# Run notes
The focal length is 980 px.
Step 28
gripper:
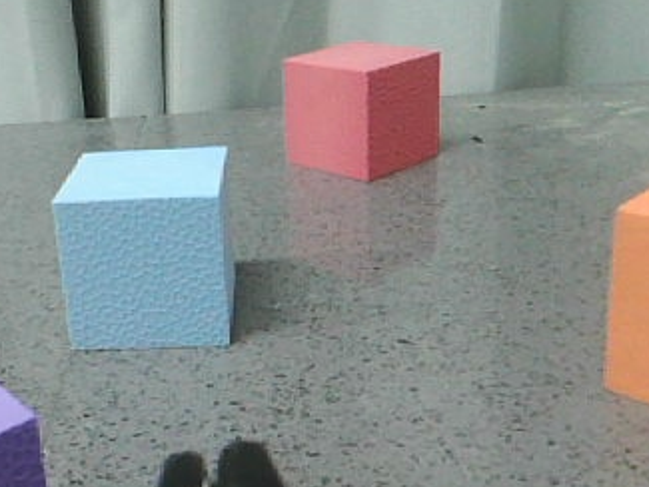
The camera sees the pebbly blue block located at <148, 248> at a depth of 0.347 m.
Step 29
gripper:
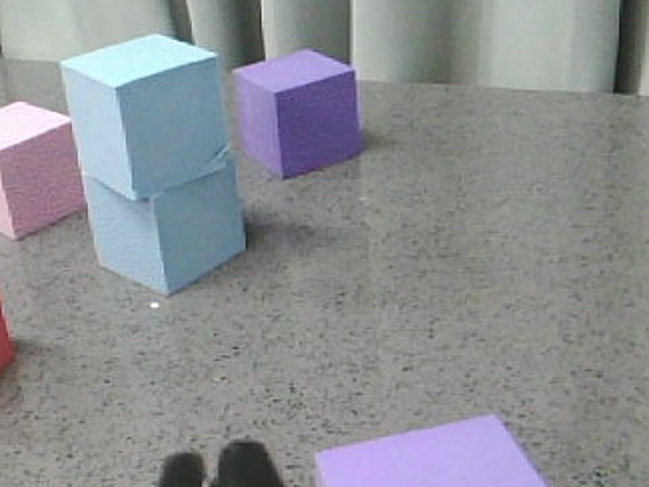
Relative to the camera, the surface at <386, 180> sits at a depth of 0.626 m.
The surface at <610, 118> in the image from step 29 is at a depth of 0.686 m.
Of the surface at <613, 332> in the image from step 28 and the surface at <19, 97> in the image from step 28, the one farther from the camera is the surface at <19, 97> in the image from step 28.
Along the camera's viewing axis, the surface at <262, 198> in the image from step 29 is 0.614 m out.
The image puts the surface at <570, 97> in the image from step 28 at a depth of 0.680 m.
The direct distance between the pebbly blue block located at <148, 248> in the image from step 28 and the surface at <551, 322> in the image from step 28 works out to 0.152 m.
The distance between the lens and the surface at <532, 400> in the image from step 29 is 0.429 m.
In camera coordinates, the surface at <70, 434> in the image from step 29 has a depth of 0.422 m.
